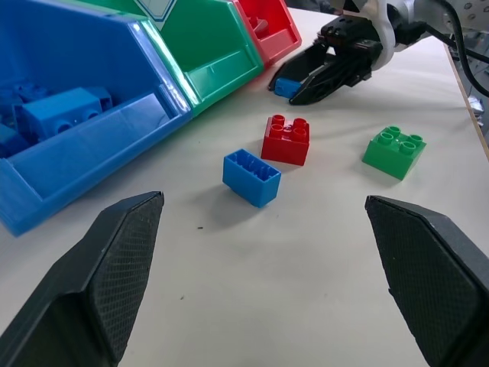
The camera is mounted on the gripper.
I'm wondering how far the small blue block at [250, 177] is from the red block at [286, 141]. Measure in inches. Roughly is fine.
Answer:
2 inches
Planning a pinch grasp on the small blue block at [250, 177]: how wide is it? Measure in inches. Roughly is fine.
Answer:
1 inch
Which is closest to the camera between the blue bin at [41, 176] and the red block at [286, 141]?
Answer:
the blue bin
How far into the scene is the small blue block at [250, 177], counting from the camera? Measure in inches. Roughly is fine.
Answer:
6 inches
